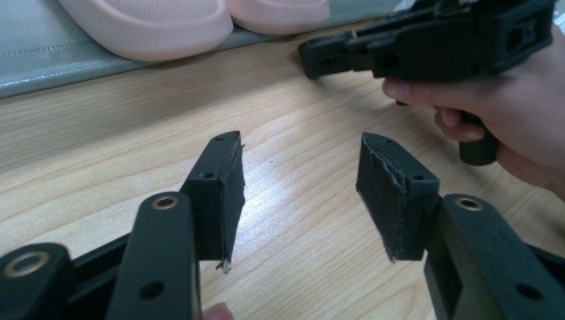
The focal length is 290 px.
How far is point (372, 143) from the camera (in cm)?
10.0
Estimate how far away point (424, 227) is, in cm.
8.0
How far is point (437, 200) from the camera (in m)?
0.077
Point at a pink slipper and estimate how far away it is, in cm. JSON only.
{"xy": [149, 30], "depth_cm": 15.4}
